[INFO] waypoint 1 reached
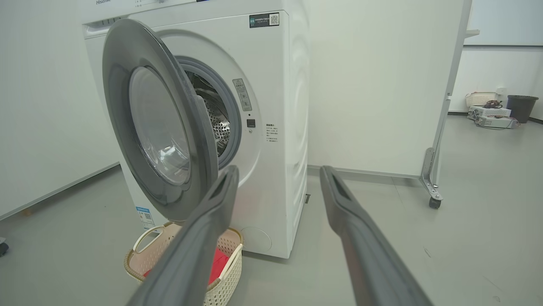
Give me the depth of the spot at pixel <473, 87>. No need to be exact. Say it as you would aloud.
One hundred thirteen inches.
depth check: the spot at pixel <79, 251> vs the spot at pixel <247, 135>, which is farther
The spot at pixel <79, 251>.
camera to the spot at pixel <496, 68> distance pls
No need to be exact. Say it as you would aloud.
One hundred five inches.
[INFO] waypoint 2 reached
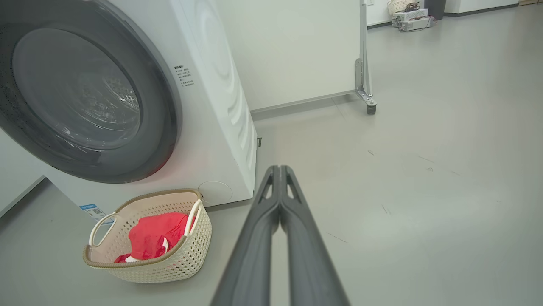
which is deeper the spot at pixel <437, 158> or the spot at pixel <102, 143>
The spot at pixel <437, 158>.
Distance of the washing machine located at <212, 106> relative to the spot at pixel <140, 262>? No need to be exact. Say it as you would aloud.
Fifteen inches.
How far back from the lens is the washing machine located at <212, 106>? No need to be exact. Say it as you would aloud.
Twenty inches.
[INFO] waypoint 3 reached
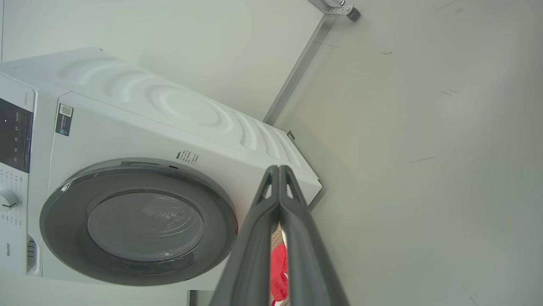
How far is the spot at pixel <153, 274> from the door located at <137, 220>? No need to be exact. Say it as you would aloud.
Eight inches.
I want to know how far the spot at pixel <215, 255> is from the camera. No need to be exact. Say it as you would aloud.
Twenty-six inches.
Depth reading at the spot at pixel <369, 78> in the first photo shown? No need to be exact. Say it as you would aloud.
Thirty-seven inches.
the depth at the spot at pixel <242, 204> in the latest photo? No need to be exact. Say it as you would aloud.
Twenty-four inches.
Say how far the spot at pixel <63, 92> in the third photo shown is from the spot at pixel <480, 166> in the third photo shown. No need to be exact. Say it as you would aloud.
Thirty inches.
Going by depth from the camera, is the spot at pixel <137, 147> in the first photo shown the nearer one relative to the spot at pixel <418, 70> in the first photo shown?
Yes.
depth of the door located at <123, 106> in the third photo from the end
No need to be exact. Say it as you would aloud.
Twenty-three inches.
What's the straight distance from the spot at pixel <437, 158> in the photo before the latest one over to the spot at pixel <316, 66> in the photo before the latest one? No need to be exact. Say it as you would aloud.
Twenty-seven inches.
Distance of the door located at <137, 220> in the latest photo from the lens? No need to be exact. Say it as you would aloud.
Twenty-four inches.
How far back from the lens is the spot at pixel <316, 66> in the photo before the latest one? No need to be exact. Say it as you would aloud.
Forty-one inches.
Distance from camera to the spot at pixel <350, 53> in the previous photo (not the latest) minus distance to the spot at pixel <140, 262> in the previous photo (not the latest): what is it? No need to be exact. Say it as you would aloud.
Twenty-two inches.
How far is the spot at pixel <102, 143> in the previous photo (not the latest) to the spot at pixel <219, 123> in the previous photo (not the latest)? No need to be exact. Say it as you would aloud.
Thirteen inches.
